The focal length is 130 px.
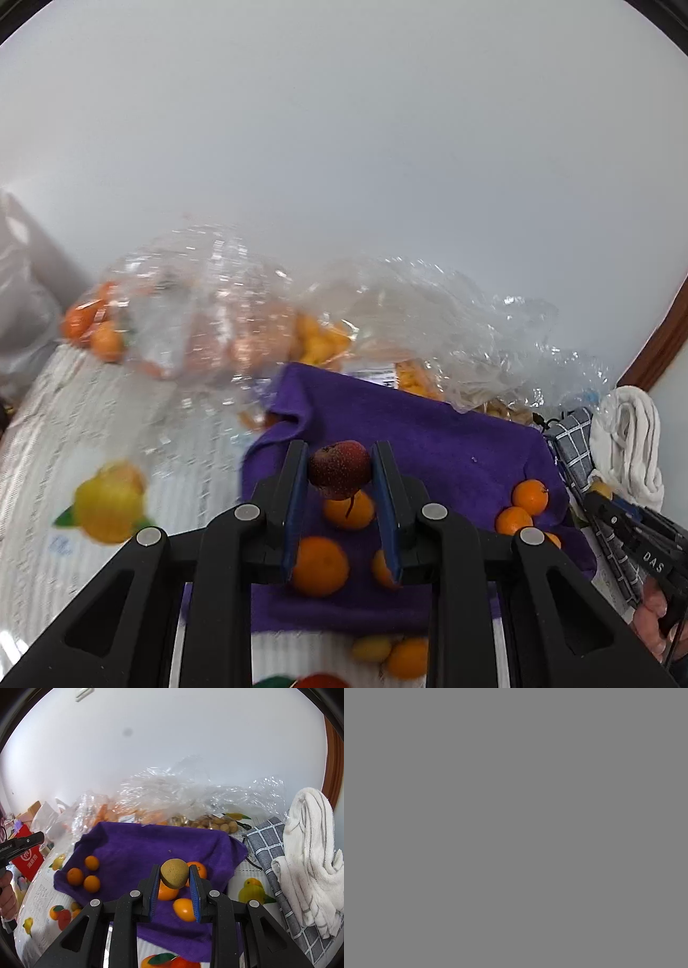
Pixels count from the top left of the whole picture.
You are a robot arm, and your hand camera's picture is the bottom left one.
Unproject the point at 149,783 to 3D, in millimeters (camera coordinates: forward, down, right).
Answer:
(313, -129, -65)

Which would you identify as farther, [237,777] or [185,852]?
[237,777]

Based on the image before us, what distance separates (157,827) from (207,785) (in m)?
0.138

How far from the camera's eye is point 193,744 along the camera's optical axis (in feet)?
0.882

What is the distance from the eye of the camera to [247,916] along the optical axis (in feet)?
0.192

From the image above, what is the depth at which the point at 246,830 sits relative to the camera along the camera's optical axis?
0.284m

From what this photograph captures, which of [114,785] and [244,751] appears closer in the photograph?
[244,751]

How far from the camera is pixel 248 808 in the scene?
221mm

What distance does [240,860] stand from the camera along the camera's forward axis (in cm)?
23.3

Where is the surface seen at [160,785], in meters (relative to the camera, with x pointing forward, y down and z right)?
(0.308, -0.120, -0.035)

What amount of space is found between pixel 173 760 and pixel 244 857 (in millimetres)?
288

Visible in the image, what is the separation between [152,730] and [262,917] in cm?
39.0

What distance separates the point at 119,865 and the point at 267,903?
29.1 cm

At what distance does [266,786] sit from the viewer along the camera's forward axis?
21.3 cm

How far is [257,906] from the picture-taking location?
6.0 centimetres

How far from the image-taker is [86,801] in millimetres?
335

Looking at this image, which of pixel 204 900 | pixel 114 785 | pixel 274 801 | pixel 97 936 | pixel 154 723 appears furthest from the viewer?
pixel 114 785
